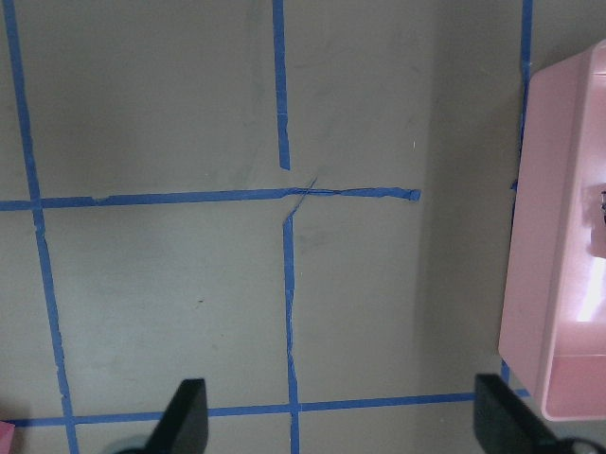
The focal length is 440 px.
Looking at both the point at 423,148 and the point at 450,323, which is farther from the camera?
the point at 450,323

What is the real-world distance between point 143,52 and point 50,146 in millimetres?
125

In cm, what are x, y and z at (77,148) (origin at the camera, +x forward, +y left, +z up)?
(41.5, 21.5, 7.6)

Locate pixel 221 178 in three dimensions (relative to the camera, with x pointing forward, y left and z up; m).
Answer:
(0.427, 0.081, 0.049)

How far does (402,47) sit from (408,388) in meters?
0.352

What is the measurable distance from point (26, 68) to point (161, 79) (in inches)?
4.79

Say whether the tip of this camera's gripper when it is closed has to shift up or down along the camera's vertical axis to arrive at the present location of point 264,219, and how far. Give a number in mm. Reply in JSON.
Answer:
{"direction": "up", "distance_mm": 66}

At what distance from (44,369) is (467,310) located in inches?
17.64

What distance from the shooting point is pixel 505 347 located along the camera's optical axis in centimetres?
45.9

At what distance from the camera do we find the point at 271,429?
483mm

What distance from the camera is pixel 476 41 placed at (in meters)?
0.413

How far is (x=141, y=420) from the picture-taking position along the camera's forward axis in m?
0.474

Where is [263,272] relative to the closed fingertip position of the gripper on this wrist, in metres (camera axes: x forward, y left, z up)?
(0.287, 0.053, 0.013)

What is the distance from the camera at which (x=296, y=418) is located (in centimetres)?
48.2

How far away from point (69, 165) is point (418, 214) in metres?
0.342

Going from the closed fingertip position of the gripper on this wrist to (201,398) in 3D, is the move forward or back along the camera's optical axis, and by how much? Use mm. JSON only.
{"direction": "back", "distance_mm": 22}

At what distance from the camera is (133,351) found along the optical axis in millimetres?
458

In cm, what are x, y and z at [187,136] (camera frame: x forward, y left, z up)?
(41.8, 11.0, 8.8)

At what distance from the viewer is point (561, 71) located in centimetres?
36.9

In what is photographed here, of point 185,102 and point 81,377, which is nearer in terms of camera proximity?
point 185,102

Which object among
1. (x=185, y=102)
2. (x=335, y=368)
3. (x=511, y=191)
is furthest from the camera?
(x=335, y=368)

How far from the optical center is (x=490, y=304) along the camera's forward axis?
0.467 metres

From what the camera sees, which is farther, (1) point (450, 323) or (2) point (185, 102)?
(1) point (450, 323)

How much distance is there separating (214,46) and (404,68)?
0.585 feet

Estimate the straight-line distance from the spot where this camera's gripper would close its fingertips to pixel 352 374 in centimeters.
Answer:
33.2

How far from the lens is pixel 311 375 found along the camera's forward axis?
0.473 meters

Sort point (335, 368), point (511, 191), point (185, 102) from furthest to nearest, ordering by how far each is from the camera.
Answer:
point (335, 368), point (511, 191), point (185, 102)
